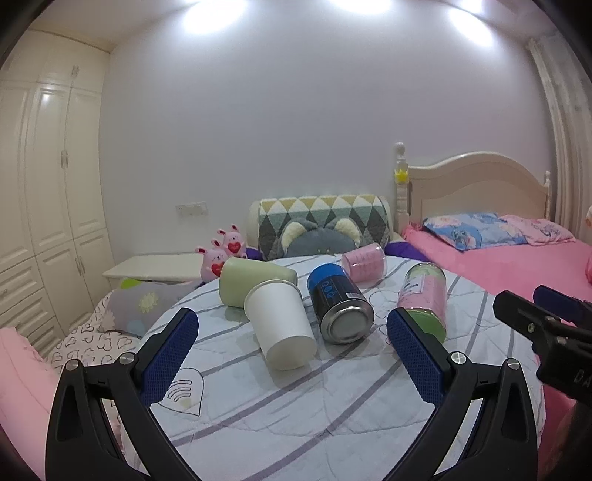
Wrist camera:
* **the spot at (x=369, y=144) depth (feet):** 4
* **the spot at (x=306, y=161) or the spot at (x=152, y=232) in front:** spot at (x=306, y=161)
* **the spot at (x=181, y=207) camera range (feet):** 5
* **the spot at (x=364, y=177) distance from lens (feet):** 4
* **greater camera distance (the spot at (x=285, y=362), the spot at (x=129, y=392)):** spot at (x=285, y=362)
* **3D dist the spot at (x=364, y=177) to the spot at (x=152, y=232) (feet):** 5
